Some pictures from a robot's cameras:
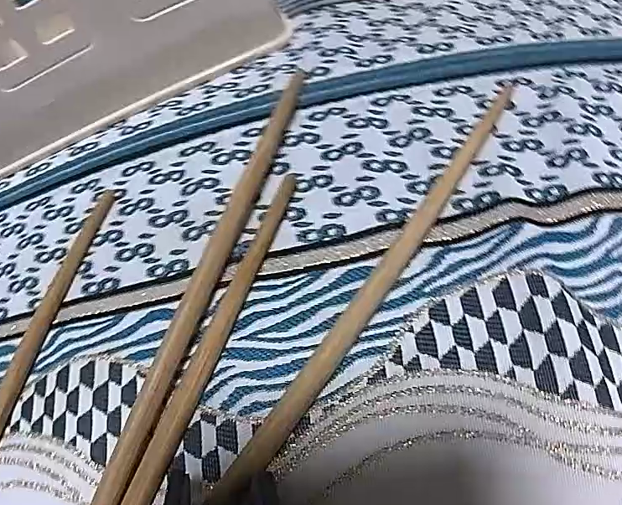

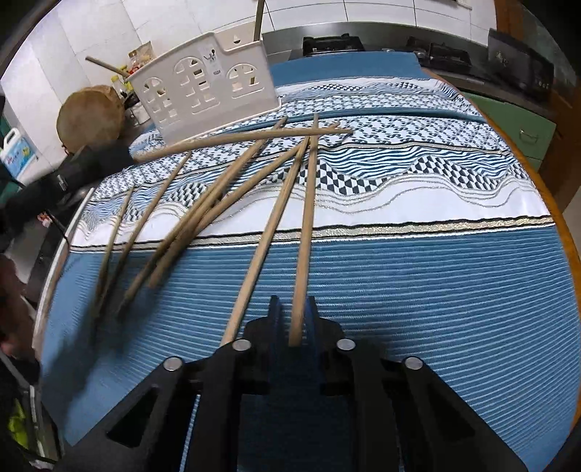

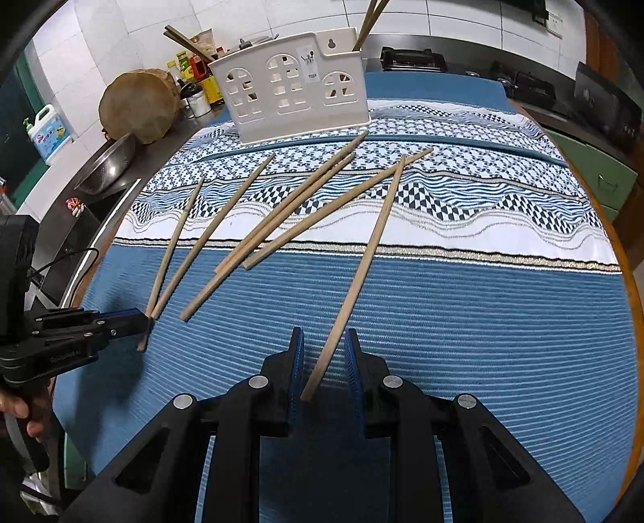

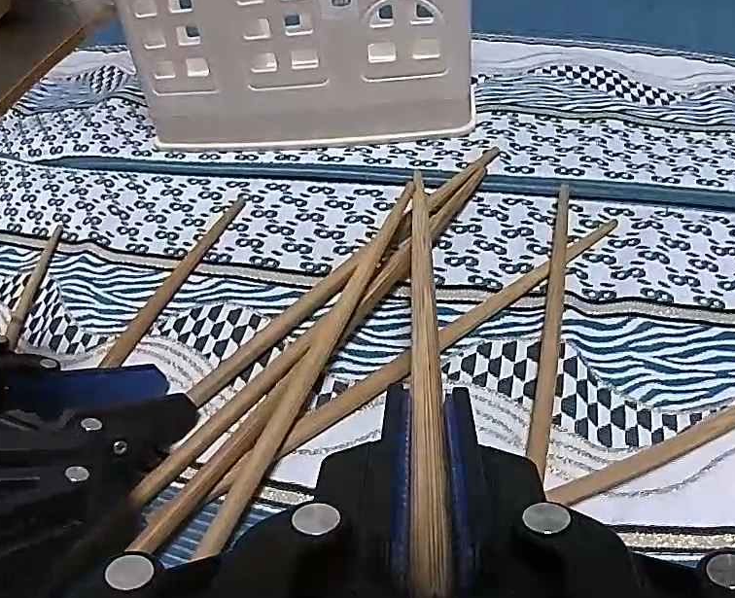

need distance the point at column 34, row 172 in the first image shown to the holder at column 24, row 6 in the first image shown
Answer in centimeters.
8.0
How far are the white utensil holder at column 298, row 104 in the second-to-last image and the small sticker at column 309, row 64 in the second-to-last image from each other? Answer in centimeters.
5.9
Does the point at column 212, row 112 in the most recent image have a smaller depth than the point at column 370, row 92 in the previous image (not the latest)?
Yes
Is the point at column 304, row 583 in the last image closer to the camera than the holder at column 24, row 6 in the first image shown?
Yes
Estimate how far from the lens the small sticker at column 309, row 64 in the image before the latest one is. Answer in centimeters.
21.4
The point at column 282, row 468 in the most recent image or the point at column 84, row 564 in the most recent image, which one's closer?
point at column 84, row 564 in the most recent image
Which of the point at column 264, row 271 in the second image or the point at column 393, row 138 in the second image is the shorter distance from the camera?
point at column 264, row 271 in the second image
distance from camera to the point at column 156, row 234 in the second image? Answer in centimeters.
19.8
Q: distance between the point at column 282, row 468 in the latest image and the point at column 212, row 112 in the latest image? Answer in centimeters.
20.3
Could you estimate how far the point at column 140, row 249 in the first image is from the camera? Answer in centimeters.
17.2
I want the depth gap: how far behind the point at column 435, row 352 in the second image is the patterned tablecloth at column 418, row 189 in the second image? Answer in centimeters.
5.7
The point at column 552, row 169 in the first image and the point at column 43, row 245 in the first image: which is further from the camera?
point at column 43, row 245 in the first image
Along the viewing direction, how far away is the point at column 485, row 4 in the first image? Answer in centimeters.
20.9
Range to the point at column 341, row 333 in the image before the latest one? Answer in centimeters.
15.3
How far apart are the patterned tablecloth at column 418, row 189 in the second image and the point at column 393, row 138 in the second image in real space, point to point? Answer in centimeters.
7.5
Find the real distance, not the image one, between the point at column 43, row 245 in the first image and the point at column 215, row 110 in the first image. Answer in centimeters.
8.6
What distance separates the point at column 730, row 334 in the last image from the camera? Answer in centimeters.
21.7
